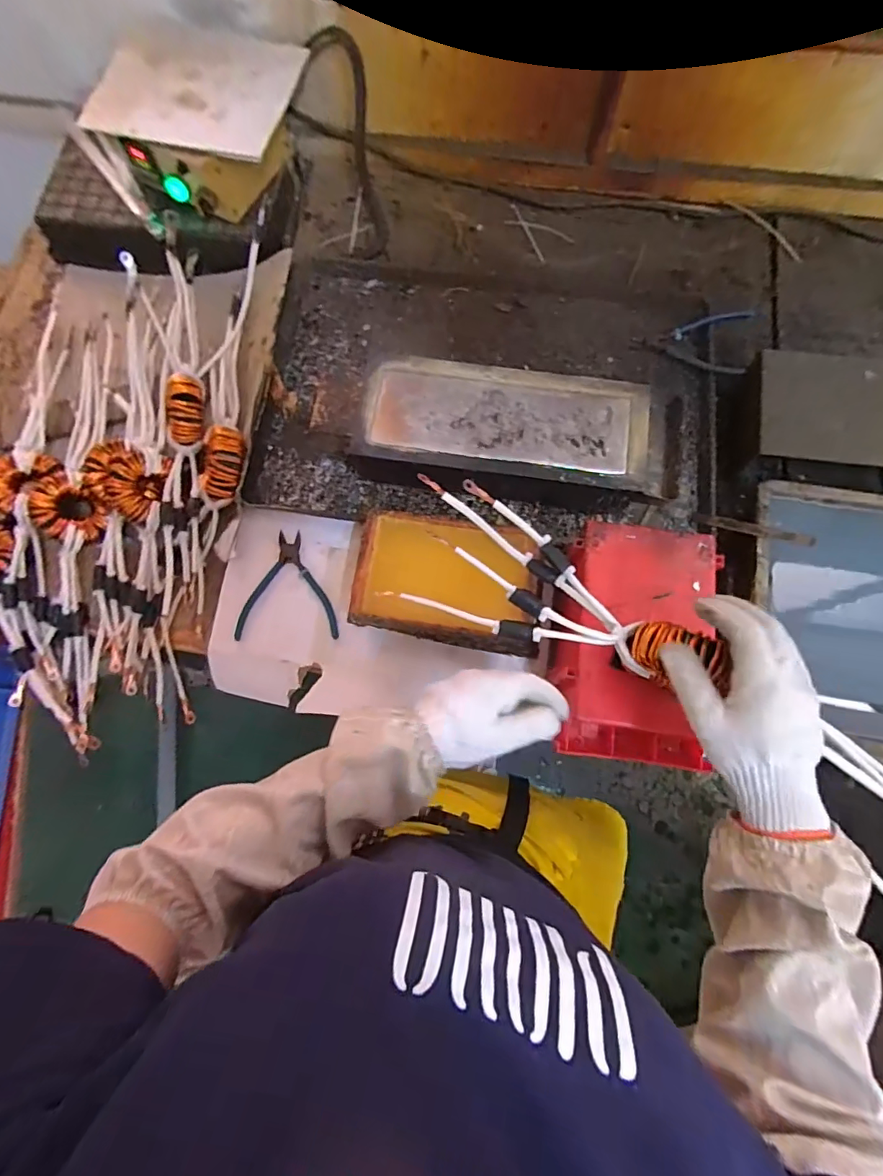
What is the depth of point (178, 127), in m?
0.641
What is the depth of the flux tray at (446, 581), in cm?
59.3
